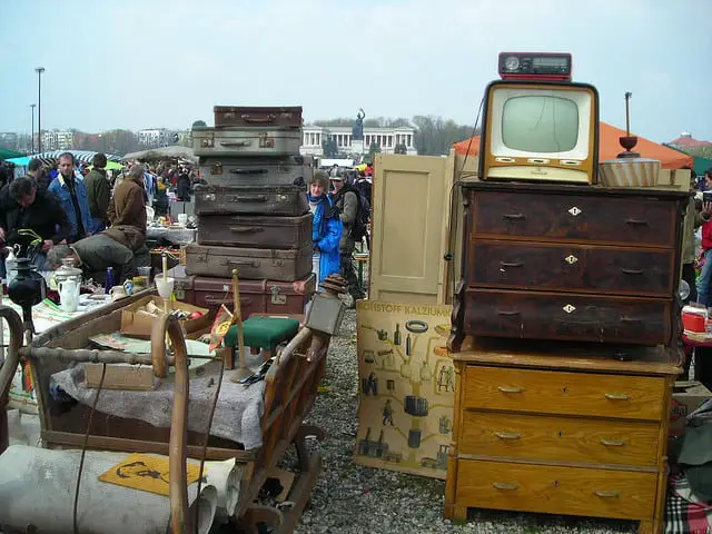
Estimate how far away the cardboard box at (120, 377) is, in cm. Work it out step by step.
Edges: (84, 376), (155, 378)
True size: about 33.6 cm
Size in the image = sqrt((155 - 84)^2 + (378 - 376)^2) = 71 px
Focal length: about 670 px
Distance = focal length * true size / size in the image = 670 * 33.6 / 71 = 317.1 cm
